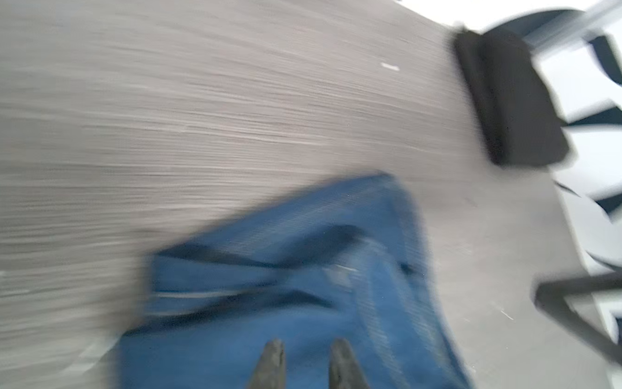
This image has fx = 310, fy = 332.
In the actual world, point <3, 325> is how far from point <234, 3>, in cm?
25.0 cm
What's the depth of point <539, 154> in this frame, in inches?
17.7 in
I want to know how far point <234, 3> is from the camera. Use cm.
25.8 cm
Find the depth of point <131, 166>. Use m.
0.184 m
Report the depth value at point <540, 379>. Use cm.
37.0 cm
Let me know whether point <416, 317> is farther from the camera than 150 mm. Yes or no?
yes
